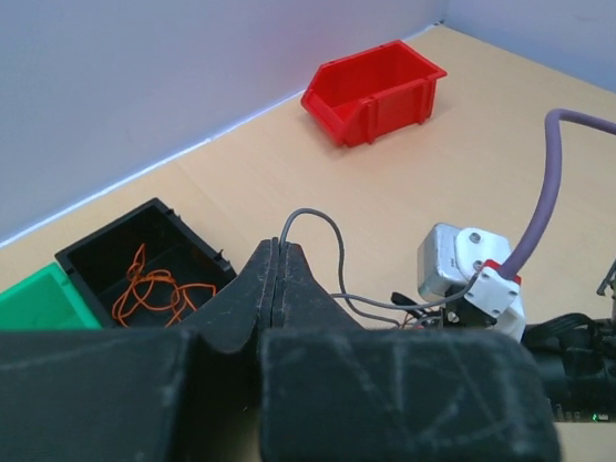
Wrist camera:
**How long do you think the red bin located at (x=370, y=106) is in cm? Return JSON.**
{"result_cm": 19.9}

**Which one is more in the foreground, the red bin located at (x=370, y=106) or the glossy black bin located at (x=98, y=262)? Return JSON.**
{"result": "glossy black bin"}

